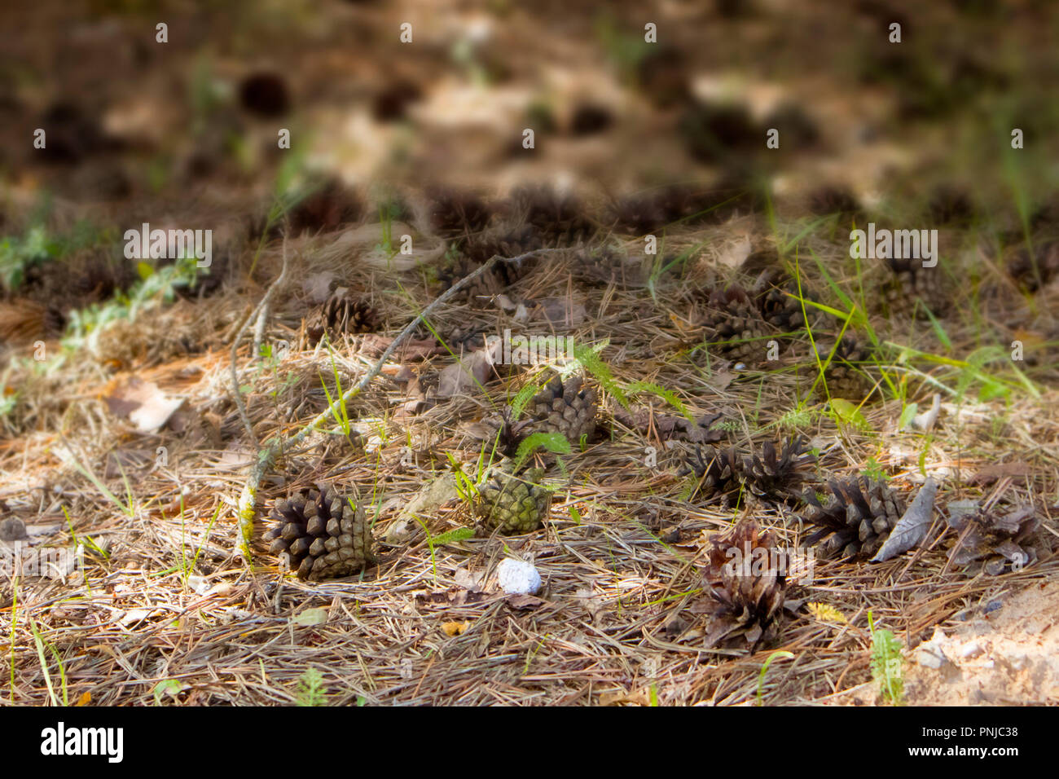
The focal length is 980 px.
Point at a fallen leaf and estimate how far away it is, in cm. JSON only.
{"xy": [910, 525], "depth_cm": 42.1}
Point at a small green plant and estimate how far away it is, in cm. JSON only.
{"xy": [341, 395], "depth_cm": 45.9}
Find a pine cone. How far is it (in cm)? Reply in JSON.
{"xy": [744, 587], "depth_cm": 39.2}
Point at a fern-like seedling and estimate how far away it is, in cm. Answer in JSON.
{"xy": [886, 663], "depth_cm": 38.1}
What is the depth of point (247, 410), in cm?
48.5
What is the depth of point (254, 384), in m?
0.484
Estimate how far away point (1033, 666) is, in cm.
38.4
